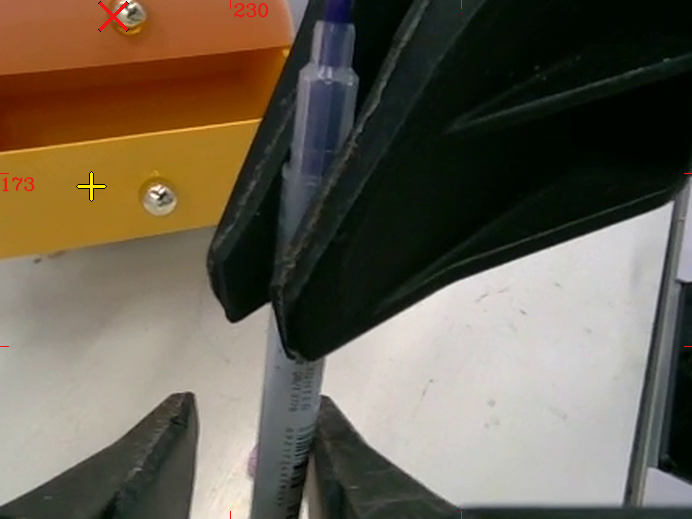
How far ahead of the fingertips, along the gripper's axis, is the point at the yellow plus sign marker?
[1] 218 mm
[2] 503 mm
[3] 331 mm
[1]
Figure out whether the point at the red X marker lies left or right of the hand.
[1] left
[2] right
[1]
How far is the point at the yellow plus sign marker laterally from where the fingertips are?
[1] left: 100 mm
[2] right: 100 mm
[1]
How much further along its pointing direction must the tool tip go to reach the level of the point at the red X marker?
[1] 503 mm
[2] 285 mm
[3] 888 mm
[2]
